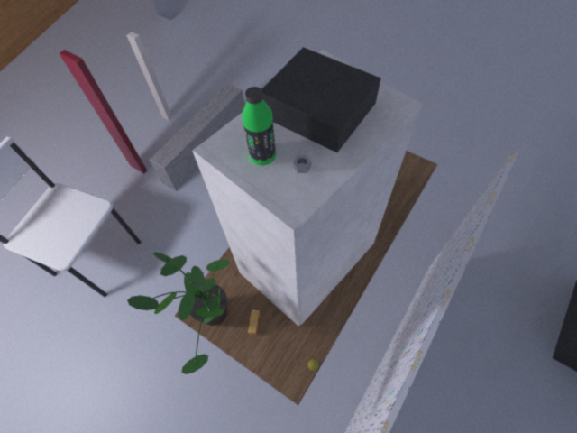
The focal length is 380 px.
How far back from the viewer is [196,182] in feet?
8.992

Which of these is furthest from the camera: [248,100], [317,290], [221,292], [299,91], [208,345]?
[208,345]

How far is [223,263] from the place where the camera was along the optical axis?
1.256 meters

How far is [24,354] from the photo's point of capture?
7.151 feet

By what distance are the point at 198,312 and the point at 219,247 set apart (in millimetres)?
1405

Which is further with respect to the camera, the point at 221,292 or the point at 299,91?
the point at 221,292

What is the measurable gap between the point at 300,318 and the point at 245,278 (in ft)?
0.903

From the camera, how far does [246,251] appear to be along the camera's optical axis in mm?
1110

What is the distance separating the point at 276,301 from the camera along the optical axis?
4.293 feet

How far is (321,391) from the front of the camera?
202.8cm

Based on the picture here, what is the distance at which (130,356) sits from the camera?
7.066 feet

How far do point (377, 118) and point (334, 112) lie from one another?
0.135 m

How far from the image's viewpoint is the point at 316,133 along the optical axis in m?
0.795

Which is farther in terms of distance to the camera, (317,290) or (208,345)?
(208,345)

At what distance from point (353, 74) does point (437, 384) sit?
1.811 metres

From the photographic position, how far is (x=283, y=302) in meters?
1.233

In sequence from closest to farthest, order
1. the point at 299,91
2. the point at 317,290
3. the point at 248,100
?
the point at 248,100
the point at 299,91
the point at 317,290

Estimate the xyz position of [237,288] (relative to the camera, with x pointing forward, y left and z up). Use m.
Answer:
(1.401, 0.186, -0.261)

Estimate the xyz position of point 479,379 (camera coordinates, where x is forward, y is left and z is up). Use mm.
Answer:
(2031, -1007, -860)

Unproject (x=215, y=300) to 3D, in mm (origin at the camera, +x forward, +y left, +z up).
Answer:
(1178, 222, -258)

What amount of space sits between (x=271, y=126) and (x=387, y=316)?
5.811ft

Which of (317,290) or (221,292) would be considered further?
(221,292)

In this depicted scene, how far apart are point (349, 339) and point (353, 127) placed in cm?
161.4
